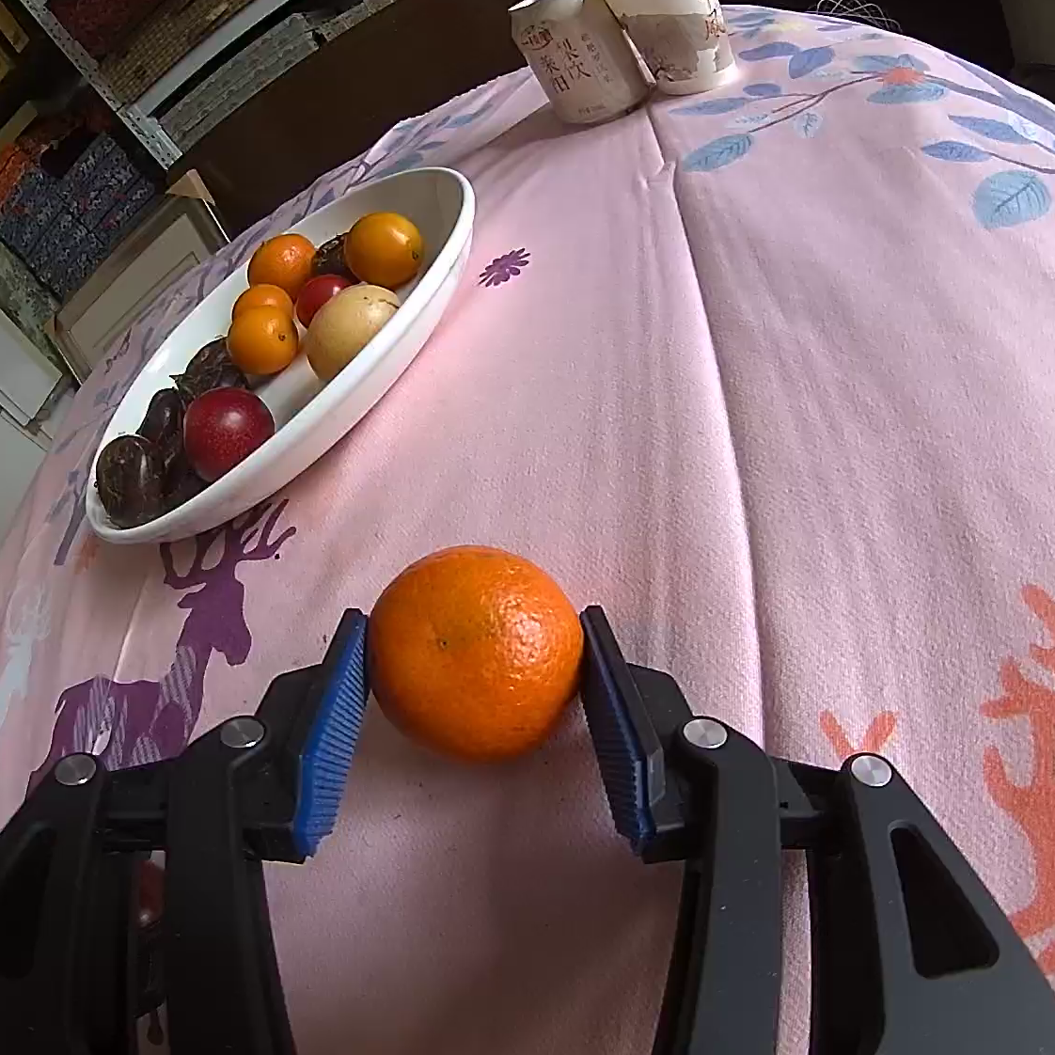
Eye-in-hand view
1. Relative to the paper cup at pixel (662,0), does the orange at pixel (474,637) belong to the background or the foreground of the shot?
the foreground
2. From the camera's view, a person staring at the paper cup hears 'look at the orange at pixel (474,637)'. Which way do they turn, right or left?
left
3. On the horizontal interval spanning the centers of the paper cup and the orange at pixel (474,637), which end, left or right, is the paper cup at?
right
4. In a depth visualization where nearer surfaces are drawn brighter, which would appear brighter, the orange at pixel (474,637) or the paper cup?
the orange
5. Suppose the right side of the image were blacked out. Would the part of the white oval dish at pixel (312,417) be hidden?
no
